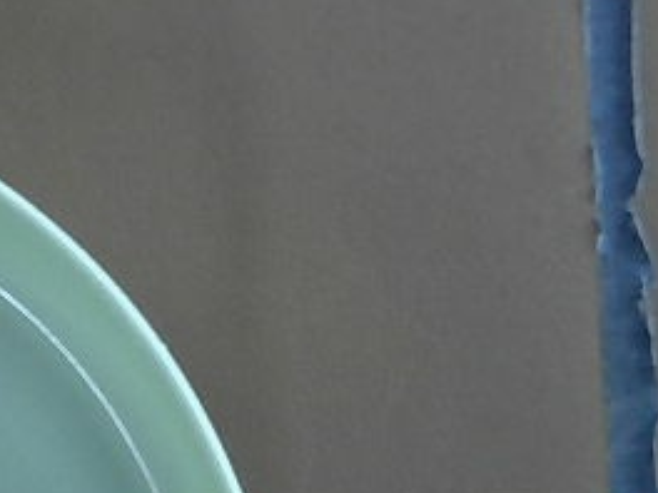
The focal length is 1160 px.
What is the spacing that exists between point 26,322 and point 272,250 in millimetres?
43

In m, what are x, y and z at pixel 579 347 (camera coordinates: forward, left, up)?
(0.203, -0.041, -0.017)

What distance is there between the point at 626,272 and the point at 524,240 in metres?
0.018

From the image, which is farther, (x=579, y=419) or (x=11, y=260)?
(x=579, y=419)

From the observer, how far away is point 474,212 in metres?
0.201

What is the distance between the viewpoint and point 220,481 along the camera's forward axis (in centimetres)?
18.0

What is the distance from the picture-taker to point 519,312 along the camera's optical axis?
0.202 m

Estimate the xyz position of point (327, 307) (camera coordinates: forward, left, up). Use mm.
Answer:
(197, 0, -10)

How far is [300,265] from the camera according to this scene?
0.196 metres

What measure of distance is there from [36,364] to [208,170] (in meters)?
0.043

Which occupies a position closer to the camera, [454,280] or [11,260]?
[11,260]

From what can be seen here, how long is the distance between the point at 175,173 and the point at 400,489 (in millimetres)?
64

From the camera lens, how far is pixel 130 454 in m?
0.182

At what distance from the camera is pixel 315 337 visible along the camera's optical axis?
196mm

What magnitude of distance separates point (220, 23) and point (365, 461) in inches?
3.04

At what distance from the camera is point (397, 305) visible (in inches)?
7.81

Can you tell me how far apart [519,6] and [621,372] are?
0.211 ft

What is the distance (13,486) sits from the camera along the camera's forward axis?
7.06 inches

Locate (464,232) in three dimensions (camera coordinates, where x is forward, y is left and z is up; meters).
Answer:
(0.201, -0.023, 0.002)

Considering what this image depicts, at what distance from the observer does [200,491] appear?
181 mm
